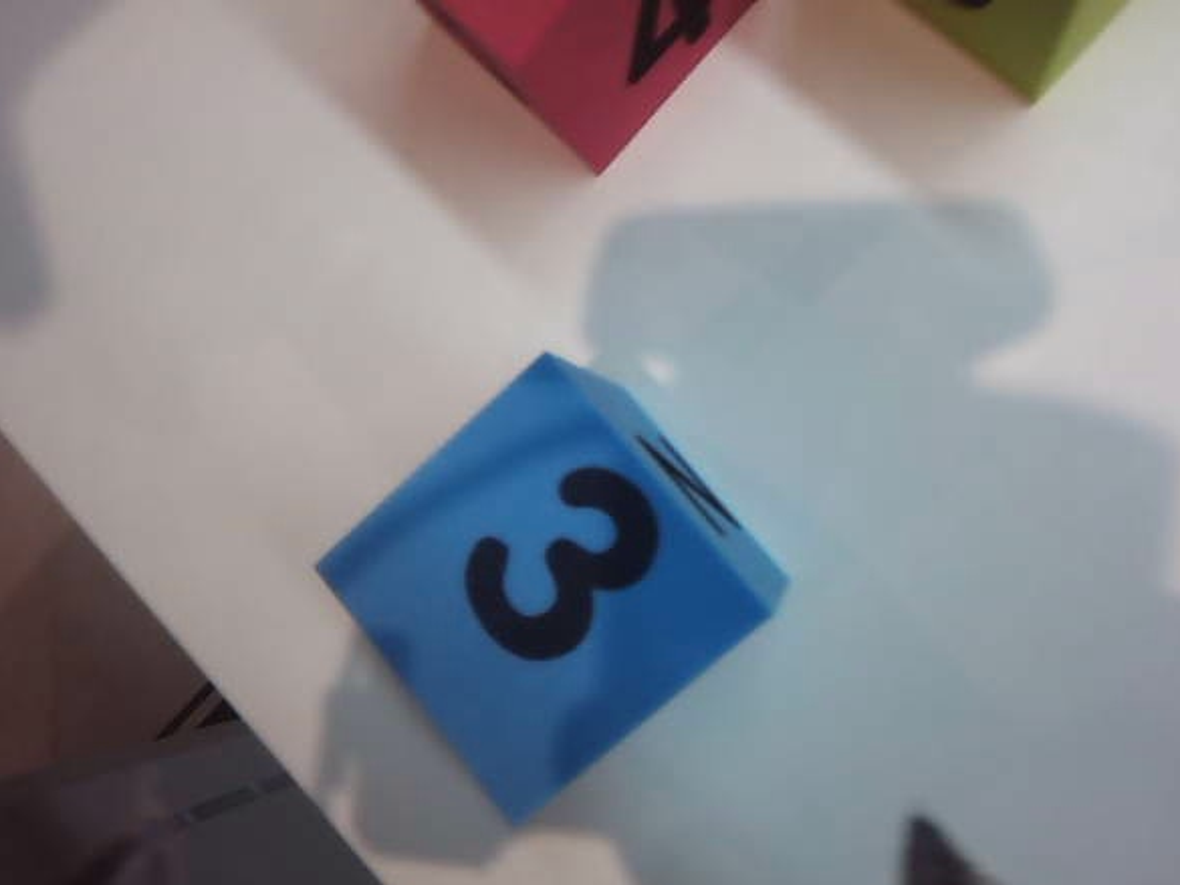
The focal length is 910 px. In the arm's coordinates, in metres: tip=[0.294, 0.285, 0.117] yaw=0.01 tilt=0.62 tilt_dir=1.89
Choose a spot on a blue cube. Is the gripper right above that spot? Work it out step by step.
Blue cube: pixel (549, 585)
Going straight down, the gripper lands at: (617, 751)
Gap right in the picture ≈ -0.010 m
Gap up in the picture ≈ 0.023 m
Picture right, in the arm's axes = (cos(yaw), sin(yaw)) = (cos(0.01), sin(0.01)) = (1.000, 0.010)
Picture up, in the arm's axes = (-sin(yaw), cos(yaw)) = (-0.010, 1.000)
Move = gap right · picture right + gap up · picture up = -0.010 · (1.000, 0.010) + 0.023 · (-0.010, 1.000) = (-0.010, 0.023) m
Goal = tip + move = (0.294, 0.285) + (-0.010, 0.023) = (0.284, 0.308) m
Distance to move = √((-0.010)² + 0.023²) = 0.025 m
Lined up (within 0.02 m)? 0.025 ≥ 0.02, so no
